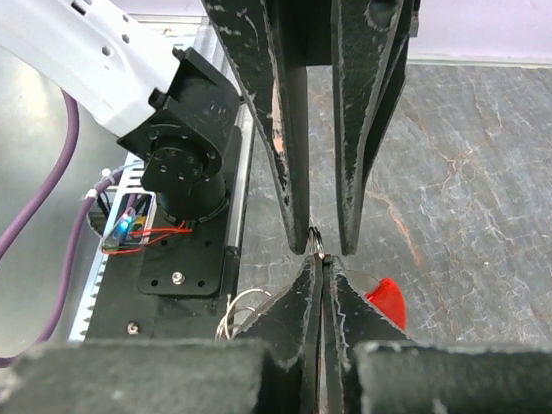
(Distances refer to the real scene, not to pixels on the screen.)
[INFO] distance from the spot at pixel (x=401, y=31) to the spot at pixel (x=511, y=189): 37.7 cm
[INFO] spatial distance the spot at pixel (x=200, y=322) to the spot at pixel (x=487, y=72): 46.0 cm
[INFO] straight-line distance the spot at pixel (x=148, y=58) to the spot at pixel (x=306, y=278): 23.6 cm
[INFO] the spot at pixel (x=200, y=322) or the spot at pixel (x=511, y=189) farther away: The spot at pixel (x=511, y=189)
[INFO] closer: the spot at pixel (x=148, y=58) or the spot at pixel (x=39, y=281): The spot at pixel (x=148, y=58)
